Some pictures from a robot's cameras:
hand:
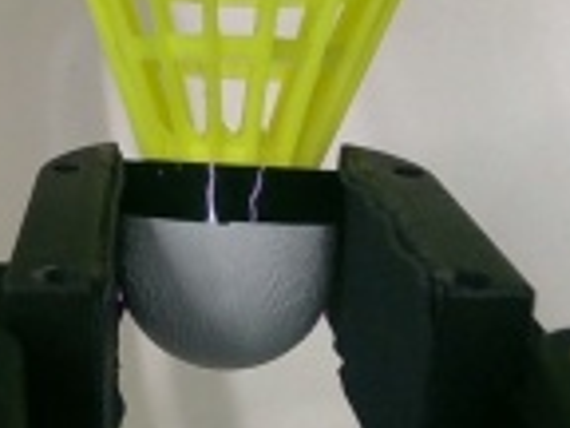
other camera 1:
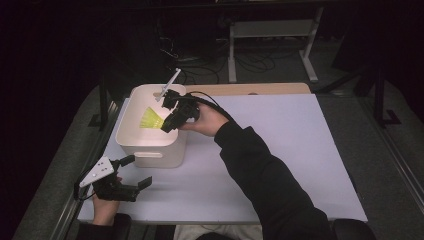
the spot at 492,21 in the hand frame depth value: 0.30 m
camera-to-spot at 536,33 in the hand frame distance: 0.30 m
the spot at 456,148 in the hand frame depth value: 0.29 m
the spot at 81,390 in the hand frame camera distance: 0.07 m
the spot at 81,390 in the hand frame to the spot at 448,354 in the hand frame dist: 0.03 m
